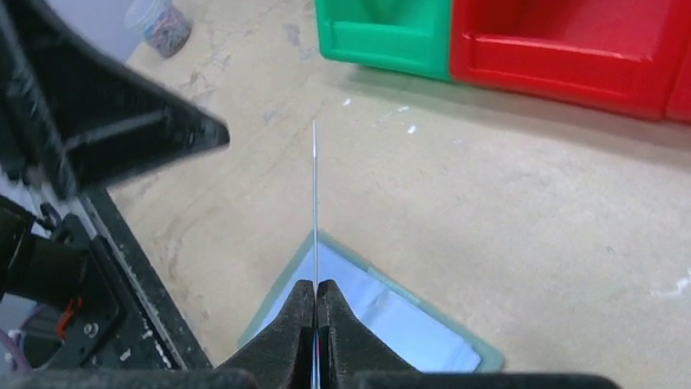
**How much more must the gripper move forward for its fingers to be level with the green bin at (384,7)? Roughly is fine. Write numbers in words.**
Thirty-one centimetres

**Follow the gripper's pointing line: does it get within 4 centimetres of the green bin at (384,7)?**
Nope

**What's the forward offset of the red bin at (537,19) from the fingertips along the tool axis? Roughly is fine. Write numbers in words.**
Twenty-two centimetres

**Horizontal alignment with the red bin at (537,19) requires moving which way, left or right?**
Right

